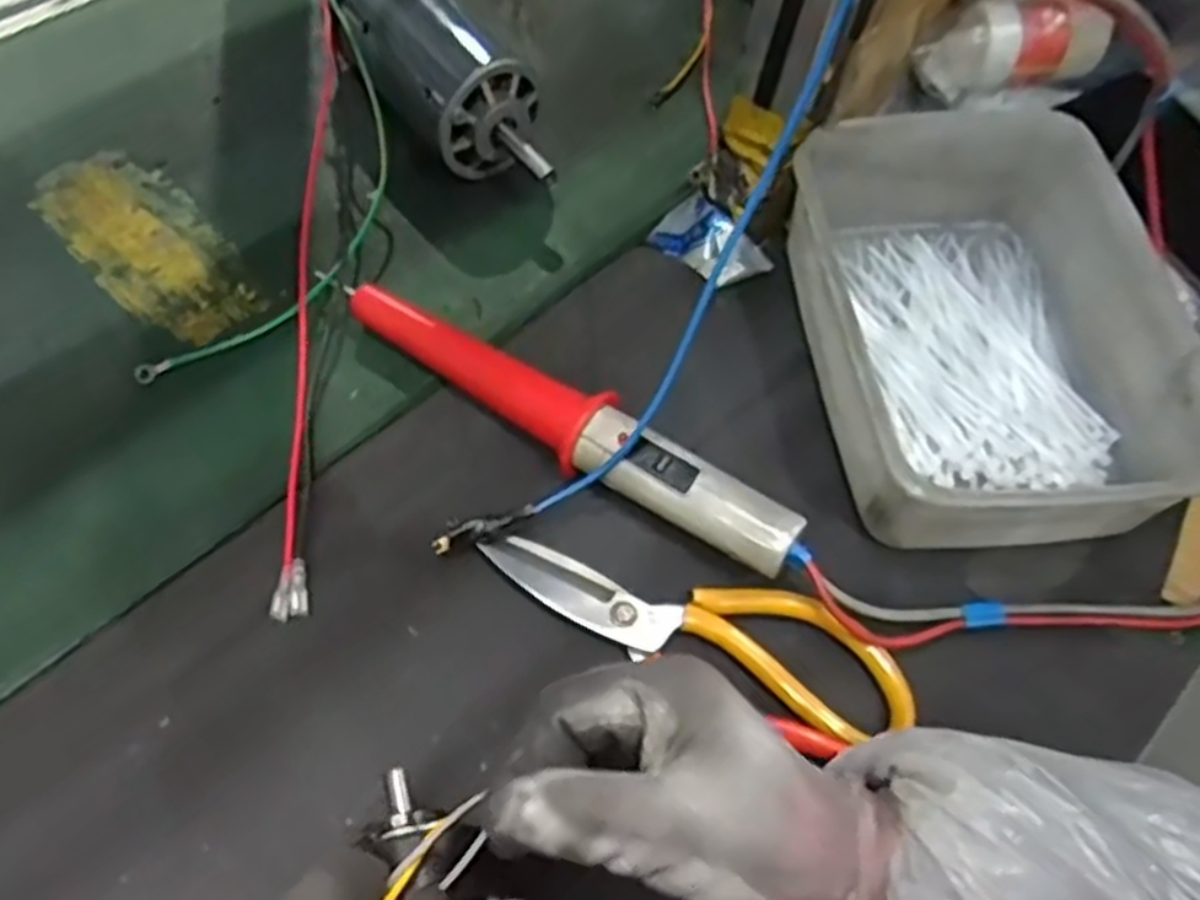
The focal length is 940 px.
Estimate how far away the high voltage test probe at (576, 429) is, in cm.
44.2
